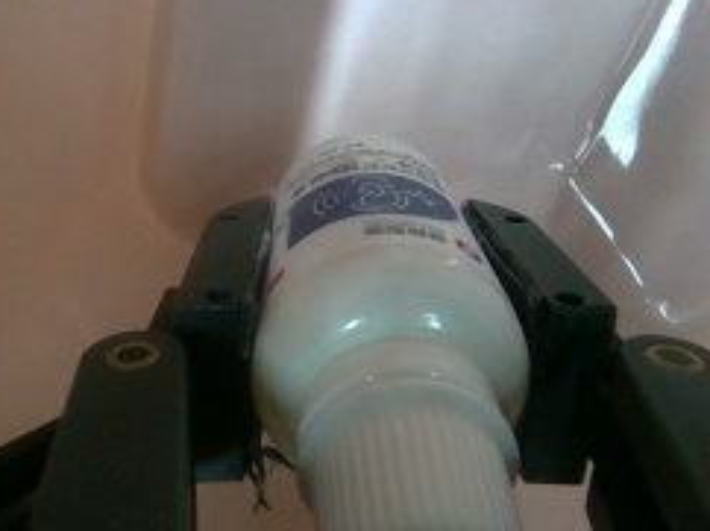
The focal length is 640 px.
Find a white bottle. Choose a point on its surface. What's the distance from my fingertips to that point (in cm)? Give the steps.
Where the fingertips would meet: pixel (351, 262), depth ≈ 11.2 cm
White bottle: pixel (391, 350), depth ≈ 6.8 cm
Ahead = object depth - fingertip depth = 6.8 - 11.2 = -4.4 cm
Right of the fingertips ≈ 0.1 cm
Down from the fingertips ≈ 0.7 cm
Straight-line distance = √(ahead² + right² + down²) = √((-4.4)² + 0.1² + 0.7²) = 4.5 cm
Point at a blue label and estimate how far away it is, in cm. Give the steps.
Pixel: (359, 195)
Edge pixels: (293, 215), (438, 192)
Size in pixels = √((438 - 293)² + (215 - 192)²) = 147 px
True size ≈ 2.0 cm
Distance from the camera = focal length × true size / size in pixels = 640 × 2.0 / 147 = 8.7 cm
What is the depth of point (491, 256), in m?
0.09
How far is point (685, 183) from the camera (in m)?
0.14
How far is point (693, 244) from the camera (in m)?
0.14
